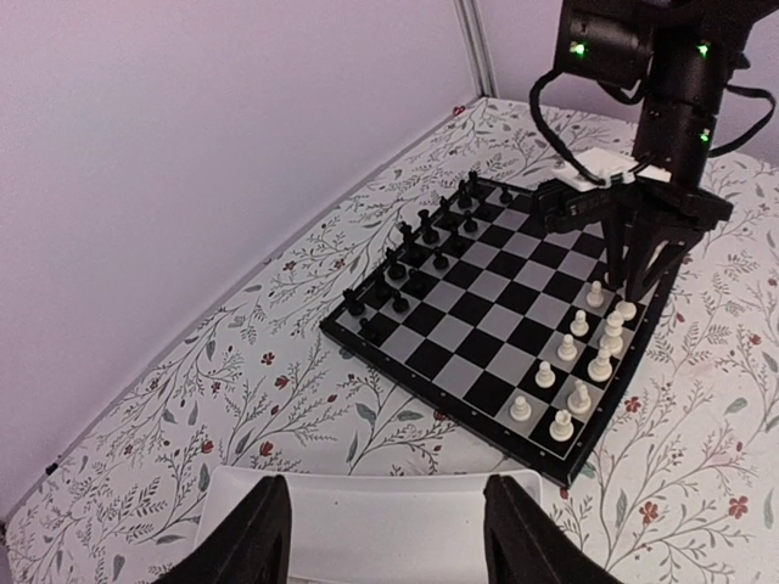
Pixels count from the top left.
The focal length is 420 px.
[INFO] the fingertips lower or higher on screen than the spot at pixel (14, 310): Lower
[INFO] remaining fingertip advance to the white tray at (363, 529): 11.0 cm
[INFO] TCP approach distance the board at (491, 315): 25.5 cm
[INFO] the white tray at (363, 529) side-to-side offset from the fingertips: Left by 1.8 cm
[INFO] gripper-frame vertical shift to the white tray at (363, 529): Down by 20.1 cm
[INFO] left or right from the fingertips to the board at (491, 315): Right
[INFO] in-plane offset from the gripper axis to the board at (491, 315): Right by 9.3 cm, down by 9.3 cm
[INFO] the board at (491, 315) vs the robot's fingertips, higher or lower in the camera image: Higher
